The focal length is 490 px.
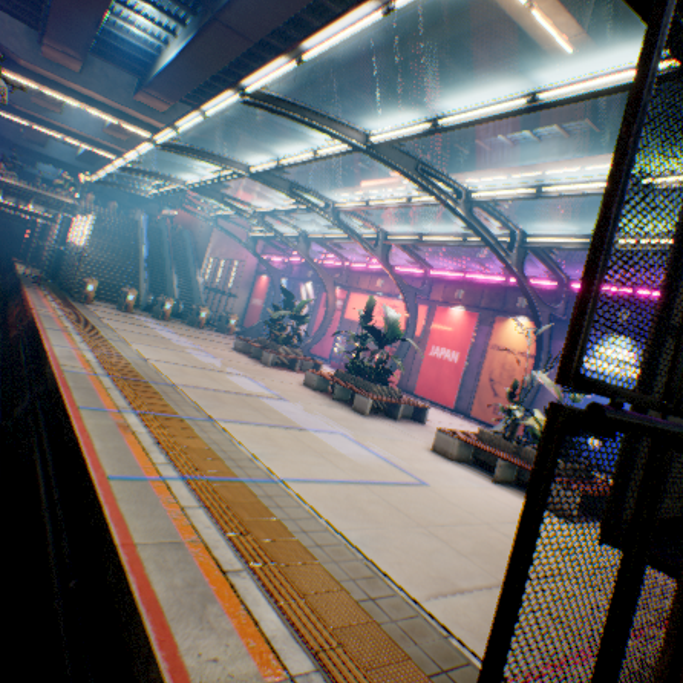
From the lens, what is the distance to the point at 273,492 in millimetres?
7107

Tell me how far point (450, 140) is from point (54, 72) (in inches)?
1015

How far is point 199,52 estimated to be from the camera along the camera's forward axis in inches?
972

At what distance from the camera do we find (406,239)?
65.0ft

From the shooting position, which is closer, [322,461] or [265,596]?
[265,596]

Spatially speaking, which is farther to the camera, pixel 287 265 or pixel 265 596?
pixel 287 265

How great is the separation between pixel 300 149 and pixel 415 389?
23417mm

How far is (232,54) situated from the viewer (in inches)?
938

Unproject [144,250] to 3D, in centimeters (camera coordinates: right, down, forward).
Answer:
(-1416, -671, 3645)

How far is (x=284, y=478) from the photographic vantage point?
7.70m

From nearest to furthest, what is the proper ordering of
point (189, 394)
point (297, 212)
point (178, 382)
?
point (189, 394), point (178, 382), point (297, 212)

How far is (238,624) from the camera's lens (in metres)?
4.14

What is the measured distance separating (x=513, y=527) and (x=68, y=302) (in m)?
24.1

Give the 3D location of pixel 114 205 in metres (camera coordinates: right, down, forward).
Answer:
(-18.73, -11.36, 41.67)

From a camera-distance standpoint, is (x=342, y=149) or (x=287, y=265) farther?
(x=287, y=265)

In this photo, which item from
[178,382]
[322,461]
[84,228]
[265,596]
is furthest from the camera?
[84,228]

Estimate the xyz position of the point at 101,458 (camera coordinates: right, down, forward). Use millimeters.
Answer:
(-3128, 1520, 6813)

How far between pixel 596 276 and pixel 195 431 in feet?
26.6

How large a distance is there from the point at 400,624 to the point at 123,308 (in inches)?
1059

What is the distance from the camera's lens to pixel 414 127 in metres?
10.00

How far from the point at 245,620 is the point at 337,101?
30.6m

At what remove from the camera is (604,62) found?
46.0 feet

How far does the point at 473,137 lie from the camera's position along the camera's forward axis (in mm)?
24803
